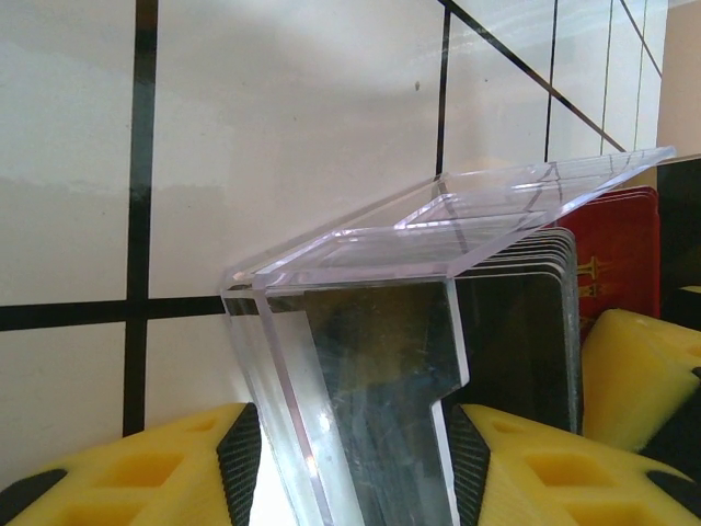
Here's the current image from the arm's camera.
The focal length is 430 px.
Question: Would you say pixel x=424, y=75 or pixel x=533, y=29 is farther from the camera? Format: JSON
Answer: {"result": "pixel x=533, y=29"}

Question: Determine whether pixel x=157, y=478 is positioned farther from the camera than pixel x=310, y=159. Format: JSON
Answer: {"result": false}

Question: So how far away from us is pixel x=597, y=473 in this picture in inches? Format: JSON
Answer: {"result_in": 2.6}

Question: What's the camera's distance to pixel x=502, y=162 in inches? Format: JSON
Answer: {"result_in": 7.4}

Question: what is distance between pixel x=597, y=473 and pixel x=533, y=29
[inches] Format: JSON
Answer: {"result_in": 8.0}

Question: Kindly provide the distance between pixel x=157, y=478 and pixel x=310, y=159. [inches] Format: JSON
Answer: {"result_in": 3.0}

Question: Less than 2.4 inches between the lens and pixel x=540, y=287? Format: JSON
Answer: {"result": false}

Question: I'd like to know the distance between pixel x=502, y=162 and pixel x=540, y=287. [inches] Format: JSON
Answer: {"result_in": 4.8}

